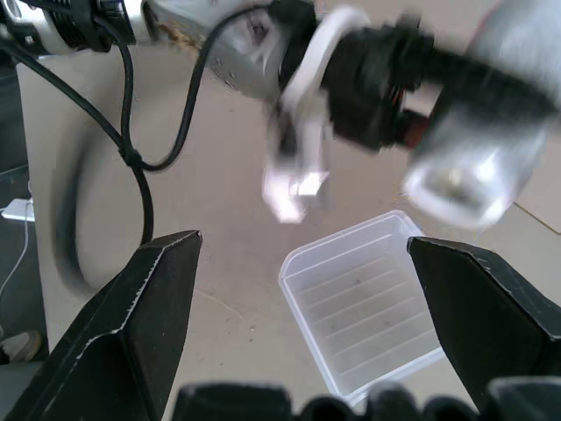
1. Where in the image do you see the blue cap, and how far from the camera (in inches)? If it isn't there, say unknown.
unknown
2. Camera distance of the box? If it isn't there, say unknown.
10 inches
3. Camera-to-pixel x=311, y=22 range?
7 inches
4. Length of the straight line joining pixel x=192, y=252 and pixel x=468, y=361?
3 inches
